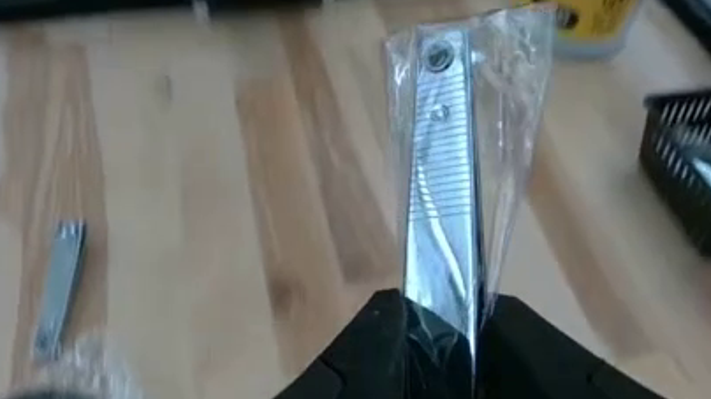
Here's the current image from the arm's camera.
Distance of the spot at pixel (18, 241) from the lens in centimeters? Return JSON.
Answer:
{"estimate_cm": 34.9}
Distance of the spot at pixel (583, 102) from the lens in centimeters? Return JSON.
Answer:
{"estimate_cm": 43.8}
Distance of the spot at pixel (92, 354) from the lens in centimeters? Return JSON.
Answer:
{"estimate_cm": 30.6}
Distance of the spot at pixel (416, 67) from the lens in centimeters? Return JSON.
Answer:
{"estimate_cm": 11.2}
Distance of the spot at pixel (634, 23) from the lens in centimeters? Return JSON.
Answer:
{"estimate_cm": 50.4}
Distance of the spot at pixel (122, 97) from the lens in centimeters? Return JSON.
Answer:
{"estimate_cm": 42.8}
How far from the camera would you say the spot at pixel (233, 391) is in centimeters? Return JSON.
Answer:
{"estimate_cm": 29.5}
